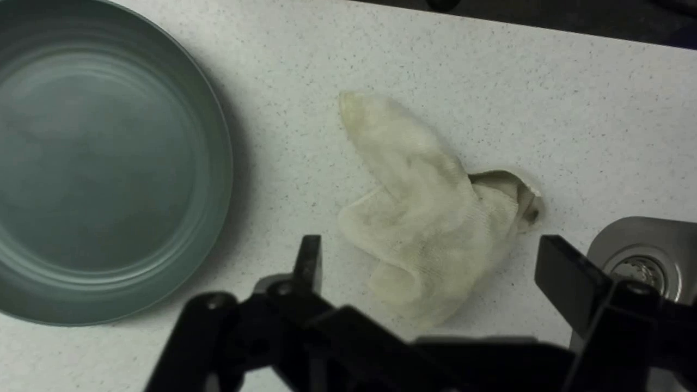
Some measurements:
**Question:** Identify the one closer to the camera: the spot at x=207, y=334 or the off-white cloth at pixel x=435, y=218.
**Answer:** The spot at x=207, y=334

